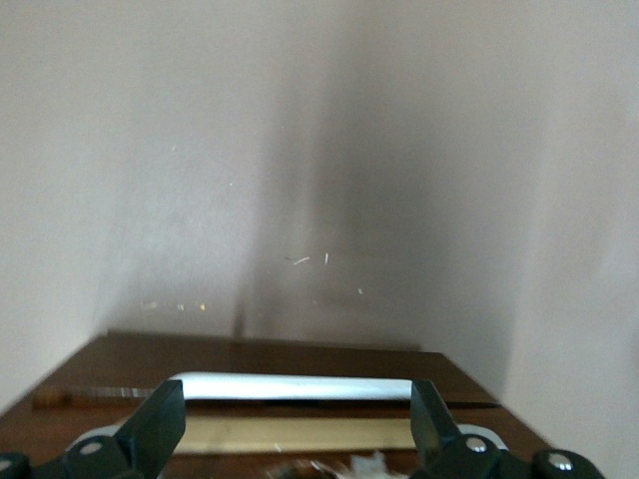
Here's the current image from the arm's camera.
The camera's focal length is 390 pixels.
Does the camera see the surface at x=278, y=260 at a greater distance than the surface at x=527, y=396?
No

For the log: distance between the surface at x=61, y=365 and the surface at x=532, y=96? Round it.
Close to 0.47 m.

Camera-to-surface at x=205, y=70 range? Round it.
The camera is 0.33 m from the surface at x=205, y=70.

Using depth, how far is the surface at x=278, y=260 from the surface at x=295, y=159? Round it.
Approximately 0.09 m.

